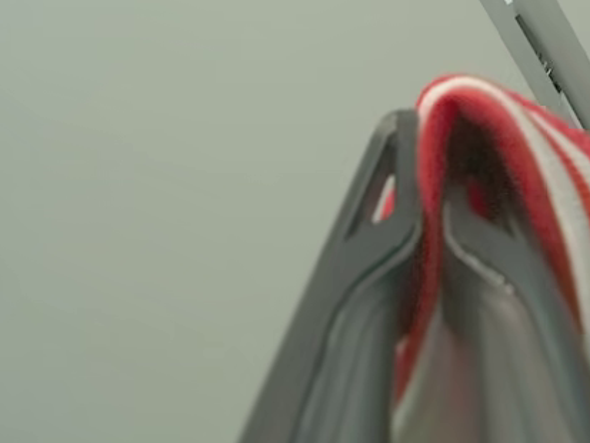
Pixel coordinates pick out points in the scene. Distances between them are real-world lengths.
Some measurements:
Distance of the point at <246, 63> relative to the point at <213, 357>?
It comes to 22.4 cm.
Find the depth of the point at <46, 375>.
Its depth is about 49.8 cm.
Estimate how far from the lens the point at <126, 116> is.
Roughly 51.3 cm from the viewpoint.
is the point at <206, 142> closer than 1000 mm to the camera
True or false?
True
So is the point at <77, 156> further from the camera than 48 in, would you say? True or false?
False
